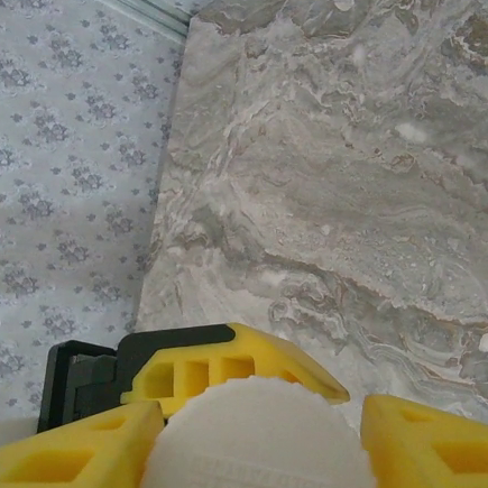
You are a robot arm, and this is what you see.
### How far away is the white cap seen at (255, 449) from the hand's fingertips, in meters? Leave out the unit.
0.019

